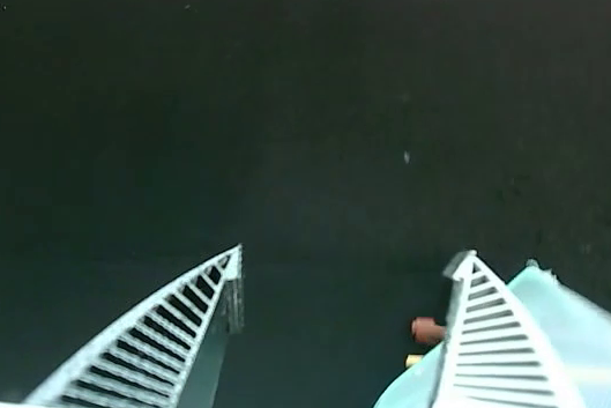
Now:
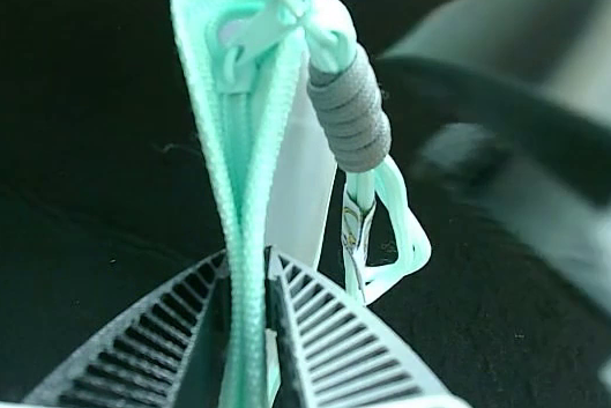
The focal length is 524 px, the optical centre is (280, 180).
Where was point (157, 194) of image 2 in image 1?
[235, 222]
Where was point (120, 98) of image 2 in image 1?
[185, 157]
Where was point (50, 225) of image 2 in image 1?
[162, 270]
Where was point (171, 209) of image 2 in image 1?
[249, 230]
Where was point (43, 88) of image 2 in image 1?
[127, 169]
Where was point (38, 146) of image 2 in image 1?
[136, 213]
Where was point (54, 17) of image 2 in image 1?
[119, 113]
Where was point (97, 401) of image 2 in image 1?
on the gripper
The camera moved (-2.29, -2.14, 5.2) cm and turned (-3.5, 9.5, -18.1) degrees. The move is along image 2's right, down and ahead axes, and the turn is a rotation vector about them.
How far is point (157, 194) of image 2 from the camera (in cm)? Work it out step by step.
Same point in image 1: (235, 222)
Lens distortion: small
Corrected for the turn = (235, 222) rotated by (3.5, -9.5, 18.1) degrees = (141, 161)
Parallax in y = 161 − 194 = -33 px
Pixels from centre = 161 − 180 = -19 px
Depth = (focal length × move down − pixels from centre × move ahead) / parallax = (524 × (-2.14) − (-19) × 5.2) / (-33) = (-1121.36 − (-98.8)) / (-33) = -1022.56 / (-33) = 31.0 cm
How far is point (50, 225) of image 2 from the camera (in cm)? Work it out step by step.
Same point in image 1: (162, 270)
Lens distortion: small
Corrected for the turn = (162, 270) rotated by (3.5, -9.5, 18.1) degrees = (50, 185)
Parallax in y = 185 − 225 = -40 px
Pixels from centre = 185 − 180 = 5 px
Depth = (focal length × move down − pixels from centre × move ahead) / parallax = (524 × (-2.14) − 5 × 5.2) / (-40) = (-1121.36 − 26) / (-40) = -1147.36 / (-40) = 28.7 cm
